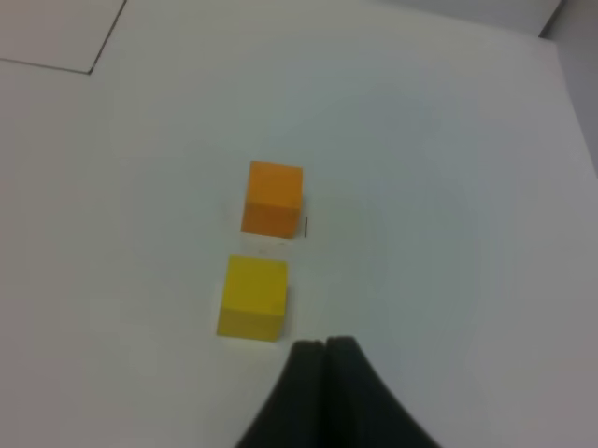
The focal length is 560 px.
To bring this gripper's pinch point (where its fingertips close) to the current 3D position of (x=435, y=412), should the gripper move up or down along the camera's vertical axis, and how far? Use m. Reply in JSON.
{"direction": "down", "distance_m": 0.088}

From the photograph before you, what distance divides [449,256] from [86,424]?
28.5cm

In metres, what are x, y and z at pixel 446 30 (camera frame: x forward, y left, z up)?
(0.657, -0.173, 0.229)

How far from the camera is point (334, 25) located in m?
0.625

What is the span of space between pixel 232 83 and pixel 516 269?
302mm

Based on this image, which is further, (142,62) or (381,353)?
(142,62)

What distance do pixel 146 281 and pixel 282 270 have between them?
96 millimetres

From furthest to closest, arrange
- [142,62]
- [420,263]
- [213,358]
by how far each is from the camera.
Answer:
1. [142,62]
2. [420,263]
3. [213,358]

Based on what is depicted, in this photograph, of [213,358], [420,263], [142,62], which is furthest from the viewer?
[142,62]

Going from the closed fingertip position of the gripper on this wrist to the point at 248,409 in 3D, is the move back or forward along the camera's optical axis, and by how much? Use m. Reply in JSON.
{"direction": "forward", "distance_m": 0.226}

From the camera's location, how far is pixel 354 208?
0.463 metres

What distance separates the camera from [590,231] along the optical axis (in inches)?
19.20

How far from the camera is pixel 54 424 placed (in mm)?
322

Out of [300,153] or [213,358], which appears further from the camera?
[300,153]

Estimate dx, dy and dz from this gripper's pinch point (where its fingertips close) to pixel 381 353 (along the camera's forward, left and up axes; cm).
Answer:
(26.5, -5.3, -5.5)

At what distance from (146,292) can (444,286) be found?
0.718 ft

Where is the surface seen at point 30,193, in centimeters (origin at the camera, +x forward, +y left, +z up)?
(41.8, 19.6, 2.5)

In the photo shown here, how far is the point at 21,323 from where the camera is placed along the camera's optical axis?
13.99 inches

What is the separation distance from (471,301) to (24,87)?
40.7 centimetres

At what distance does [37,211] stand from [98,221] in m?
0.043

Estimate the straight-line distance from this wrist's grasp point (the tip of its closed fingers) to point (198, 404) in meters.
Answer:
0.244

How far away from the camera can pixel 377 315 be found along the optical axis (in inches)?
15.86

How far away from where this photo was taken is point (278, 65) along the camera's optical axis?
1.848 ft

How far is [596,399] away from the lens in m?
0.387

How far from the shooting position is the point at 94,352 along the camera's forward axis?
0.352 m

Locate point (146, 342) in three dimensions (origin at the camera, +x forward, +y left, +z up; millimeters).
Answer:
(362, 96, -73)

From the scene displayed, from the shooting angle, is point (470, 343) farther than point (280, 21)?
No
